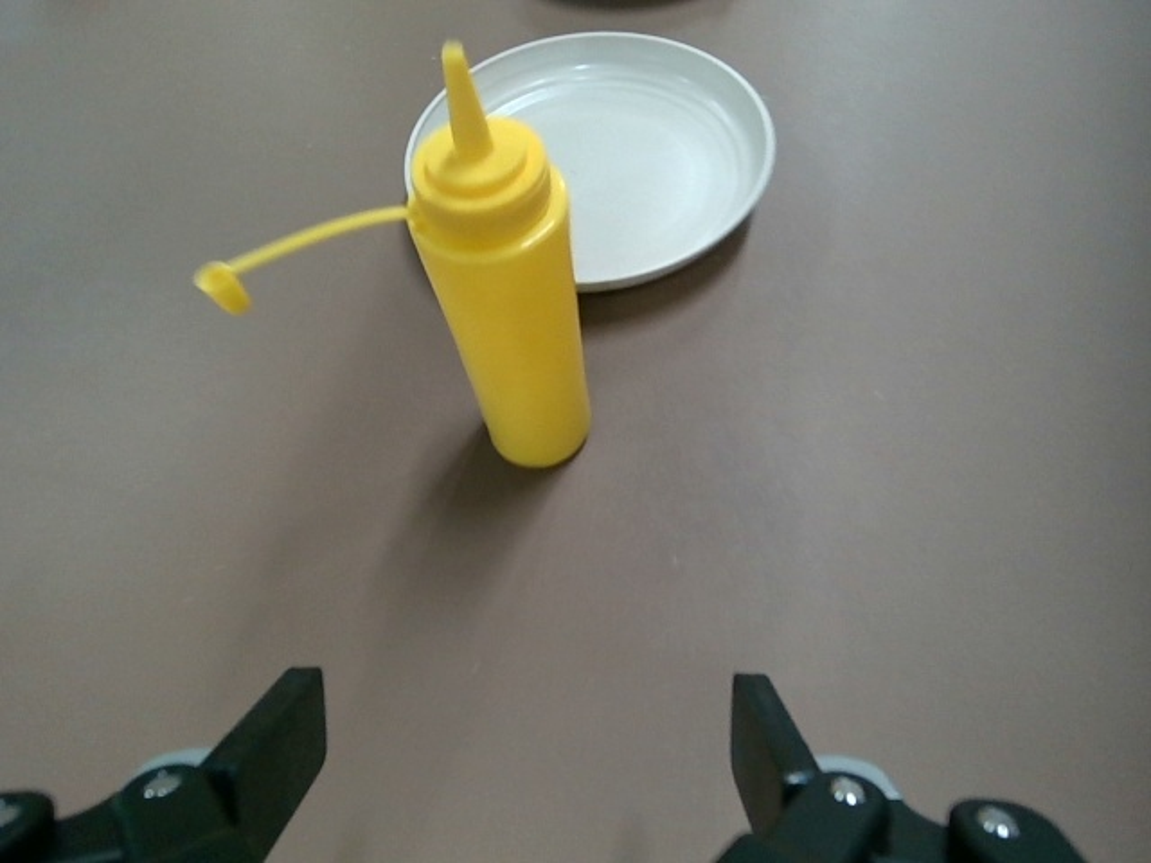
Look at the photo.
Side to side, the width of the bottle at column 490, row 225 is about 44 mm.
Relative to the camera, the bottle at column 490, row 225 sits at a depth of 186 mm.
